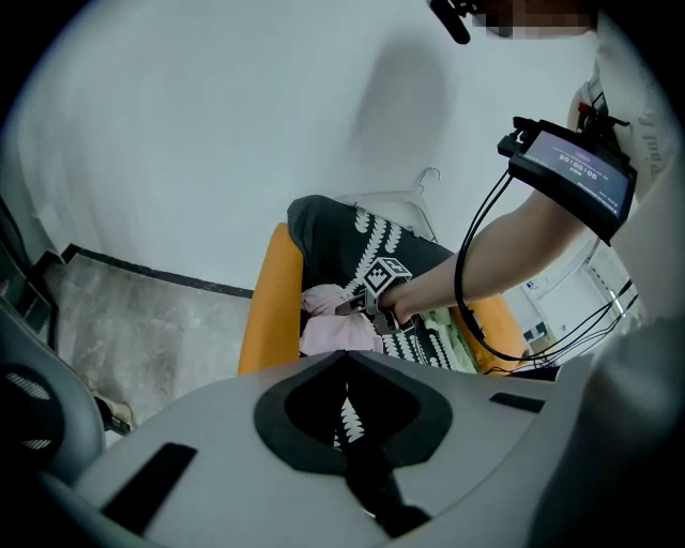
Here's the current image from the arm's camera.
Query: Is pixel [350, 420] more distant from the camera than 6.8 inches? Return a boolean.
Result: True
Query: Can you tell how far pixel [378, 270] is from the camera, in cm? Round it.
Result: Approximately 34 centimetres.
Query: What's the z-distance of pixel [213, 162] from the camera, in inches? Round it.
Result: Approximately 12 inches.
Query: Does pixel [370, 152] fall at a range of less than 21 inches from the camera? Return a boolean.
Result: True
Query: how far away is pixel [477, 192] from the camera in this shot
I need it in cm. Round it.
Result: Approximately 44 centimetres.
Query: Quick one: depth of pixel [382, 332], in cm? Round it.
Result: Approximately 34 centimetres.
